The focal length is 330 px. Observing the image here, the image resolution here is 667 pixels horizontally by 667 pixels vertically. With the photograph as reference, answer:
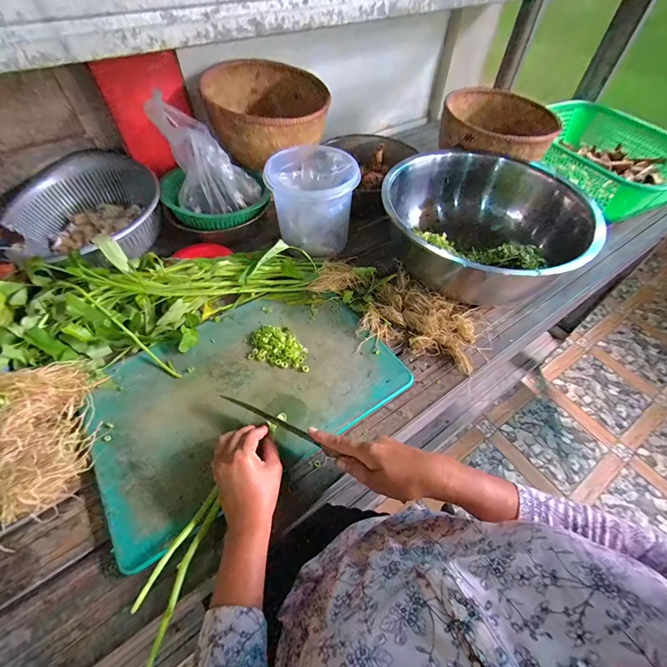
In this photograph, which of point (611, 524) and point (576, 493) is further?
point (576, 493)

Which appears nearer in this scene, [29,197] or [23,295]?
[23,295]

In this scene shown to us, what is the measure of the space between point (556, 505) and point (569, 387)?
4.956 ft

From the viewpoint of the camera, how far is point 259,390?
0.505 meters

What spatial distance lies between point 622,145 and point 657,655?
1260 millimetres

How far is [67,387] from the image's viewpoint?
0.480 m

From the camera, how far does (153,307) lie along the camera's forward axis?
1.902 feet

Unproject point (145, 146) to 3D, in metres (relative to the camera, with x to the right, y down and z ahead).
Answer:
(-0.413, -0.411, 0.719)

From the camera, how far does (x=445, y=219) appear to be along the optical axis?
2.389ft

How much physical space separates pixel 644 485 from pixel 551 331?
681 millimetres

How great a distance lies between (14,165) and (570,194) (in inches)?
44.42

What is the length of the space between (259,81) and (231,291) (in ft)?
1.797

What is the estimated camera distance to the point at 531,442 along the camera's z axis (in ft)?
4.539

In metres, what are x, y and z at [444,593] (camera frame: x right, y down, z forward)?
(0.073, 0.172, 0.216)

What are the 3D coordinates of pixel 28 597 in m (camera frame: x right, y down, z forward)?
(-0.332, 0.288, 0.357)

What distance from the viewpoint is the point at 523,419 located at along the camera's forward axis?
1.444 m

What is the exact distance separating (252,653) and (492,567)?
24.2 cm

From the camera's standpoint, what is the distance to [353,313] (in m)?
0.596

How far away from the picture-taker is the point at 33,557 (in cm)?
38.0

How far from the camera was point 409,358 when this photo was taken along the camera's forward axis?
1.817ft

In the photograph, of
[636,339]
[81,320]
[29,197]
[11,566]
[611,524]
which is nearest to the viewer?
[611,524]

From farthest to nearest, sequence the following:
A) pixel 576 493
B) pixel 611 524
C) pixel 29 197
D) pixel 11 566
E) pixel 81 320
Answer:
pixel 576 493 → pixel 29 197 → pixel 81 320 → pixel 11 566 → pixel 611 524

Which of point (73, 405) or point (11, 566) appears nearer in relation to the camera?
point (11, 566)
